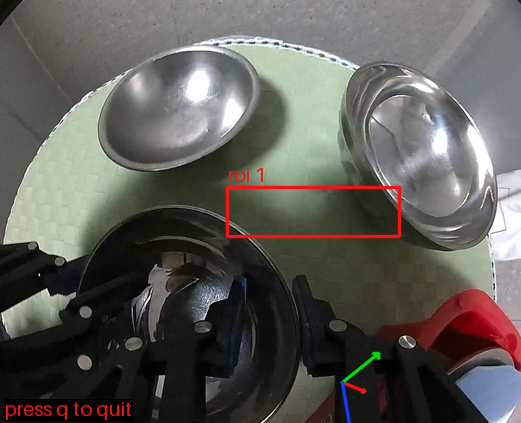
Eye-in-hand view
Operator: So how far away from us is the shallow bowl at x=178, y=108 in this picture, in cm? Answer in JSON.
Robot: {"estimate_cm": 18.6}
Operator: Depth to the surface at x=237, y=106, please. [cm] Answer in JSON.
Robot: {"estimate_cm": 17.2}
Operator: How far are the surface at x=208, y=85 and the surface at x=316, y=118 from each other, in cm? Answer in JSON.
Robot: {"estimate_cm": 10.1}
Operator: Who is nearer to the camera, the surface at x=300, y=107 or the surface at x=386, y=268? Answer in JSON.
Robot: {"estimate": "surface at x=386, y=268"}
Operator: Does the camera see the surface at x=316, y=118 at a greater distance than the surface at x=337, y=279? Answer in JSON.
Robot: {"estimate": true}
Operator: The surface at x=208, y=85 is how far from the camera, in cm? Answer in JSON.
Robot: {"estimate_cm": 18.4}
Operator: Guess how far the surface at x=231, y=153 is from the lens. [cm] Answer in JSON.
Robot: {"estimate_cm": 17.5}
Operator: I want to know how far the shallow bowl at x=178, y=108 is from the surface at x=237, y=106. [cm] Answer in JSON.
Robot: {"estimate_cm": 5.7}
